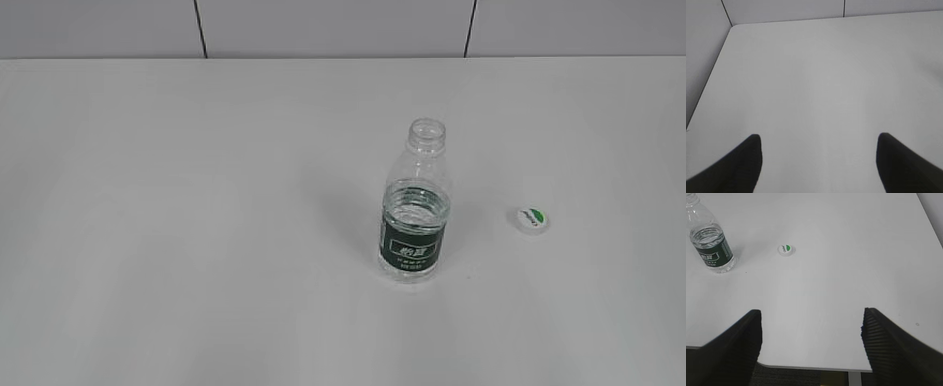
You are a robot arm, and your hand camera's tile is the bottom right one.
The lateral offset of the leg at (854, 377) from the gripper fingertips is 8.0 cm right.
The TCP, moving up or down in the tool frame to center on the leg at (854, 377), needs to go 24.5 cm down.
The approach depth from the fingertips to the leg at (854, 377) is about 16.3 cm.
